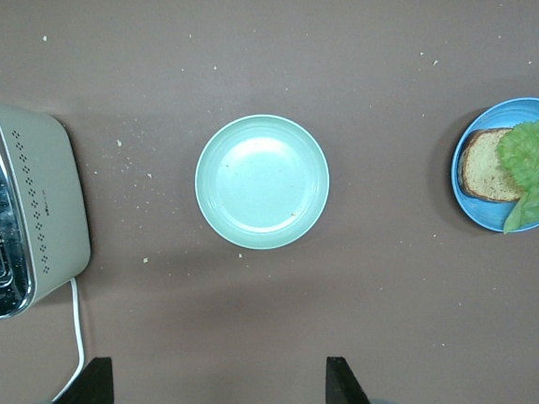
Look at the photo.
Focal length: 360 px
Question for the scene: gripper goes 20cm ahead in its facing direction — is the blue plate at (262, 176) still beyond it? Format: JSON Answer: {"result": true}
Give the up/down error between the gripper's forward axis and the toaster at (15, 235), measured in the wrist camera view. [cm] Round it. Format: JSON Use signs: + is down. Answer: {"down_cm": -3}
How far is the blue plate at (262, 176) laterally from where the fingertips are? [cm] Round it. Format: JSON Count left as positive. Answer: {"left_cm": -4}
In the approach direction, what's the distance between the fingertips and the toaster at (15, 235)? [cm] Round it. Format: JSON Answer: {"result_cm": 22}
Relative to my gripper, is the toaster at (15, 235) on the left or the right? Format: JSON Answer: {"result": "left"}
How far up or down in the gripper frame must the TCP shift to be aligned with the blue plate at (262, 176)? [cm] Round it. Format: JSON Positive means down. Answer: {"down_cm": -11}
